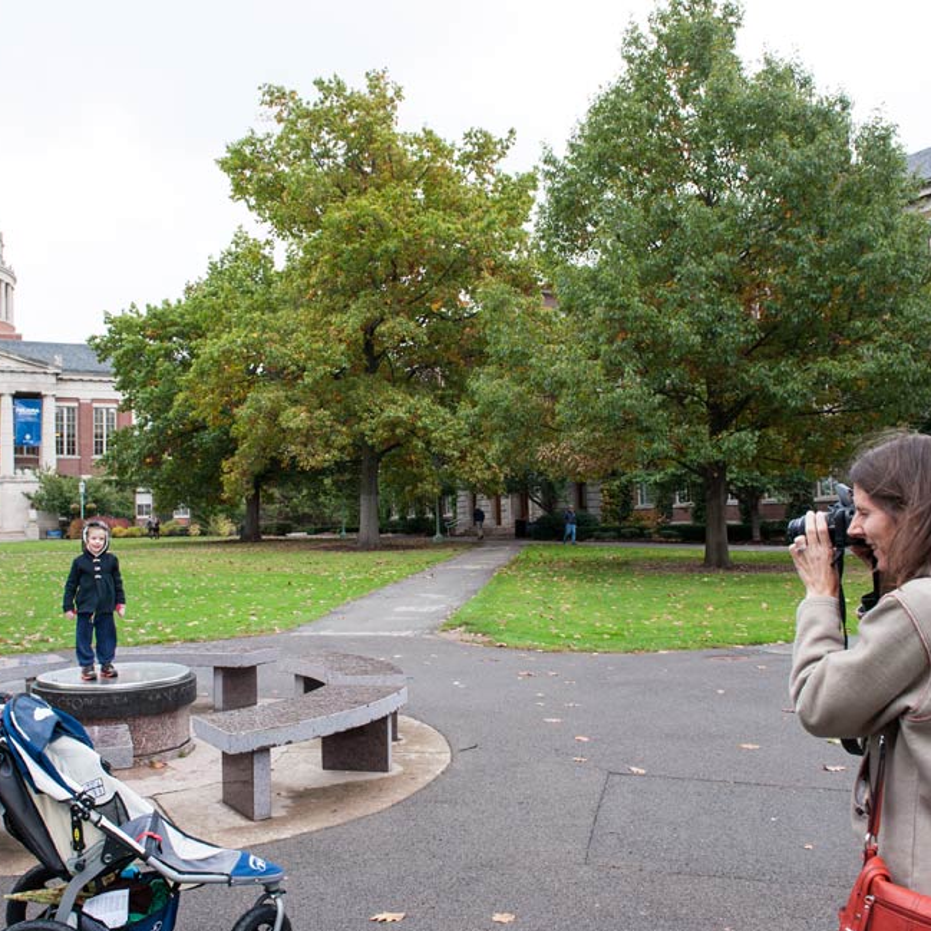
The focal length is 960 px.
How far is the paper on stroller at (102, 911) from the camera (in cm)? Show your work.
Edge pixels: (81, 909), (128, 909)
True size ≈ 16.3 cm
Size in pixels = 128 - 81 = 47 px
Distance = focal length · true size / size in pixels = 960 · 16.3 / 47 = 332.9 cm
